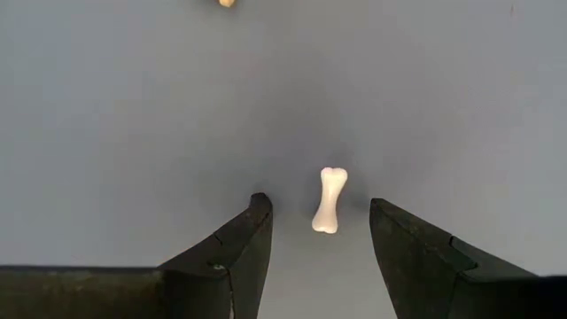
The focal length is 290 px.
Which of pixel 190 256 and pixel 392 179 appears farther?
pixel 392 179

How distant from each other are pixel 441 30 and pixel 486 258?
0.08 meters

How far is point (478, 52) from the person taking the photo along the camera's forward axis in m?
0.10

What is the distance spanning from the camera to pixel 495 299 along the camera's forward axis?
0.05 m

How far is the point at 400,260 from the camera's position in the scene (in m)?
0.08

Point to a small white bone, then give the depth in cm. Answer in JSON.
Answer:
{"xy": [328, 201], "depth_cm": 10.8}

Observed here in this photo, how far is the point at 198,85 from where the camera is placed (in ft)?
0.32

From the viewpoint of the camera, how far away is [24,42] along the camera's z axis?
0.290ft

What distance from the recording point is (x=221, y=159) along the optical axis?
4.16 inches

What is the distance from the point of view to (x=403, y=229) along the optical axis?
0.251ft

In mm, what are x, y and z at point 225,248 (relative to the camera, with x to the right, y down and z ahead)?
(-14, 20, 67)

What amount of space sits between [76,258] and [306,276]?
0.09m

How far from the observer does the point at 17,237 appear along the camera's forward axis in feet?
0.35

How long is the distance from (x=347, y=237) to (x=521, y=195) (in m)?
0.08

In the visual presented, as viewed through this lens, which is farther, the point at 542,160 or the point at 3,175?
the point at 542,160

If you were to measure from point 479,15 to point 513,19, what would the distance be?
0.01 meters

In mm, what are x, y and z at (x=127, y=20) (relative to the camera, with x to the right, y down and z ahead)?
(-50, -45, 90)

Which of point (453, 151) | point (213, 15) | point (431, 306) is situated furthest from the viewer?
point (453, 151)
